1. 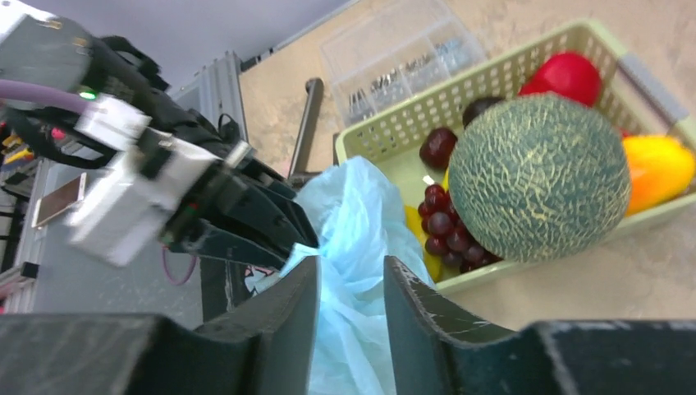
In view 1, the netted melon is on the right.
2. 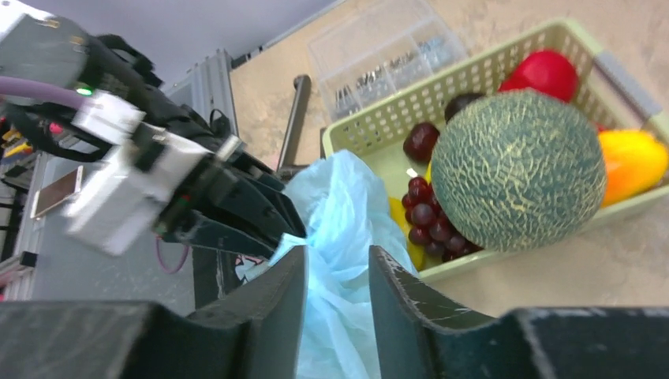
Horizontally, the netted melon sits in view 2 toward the right.
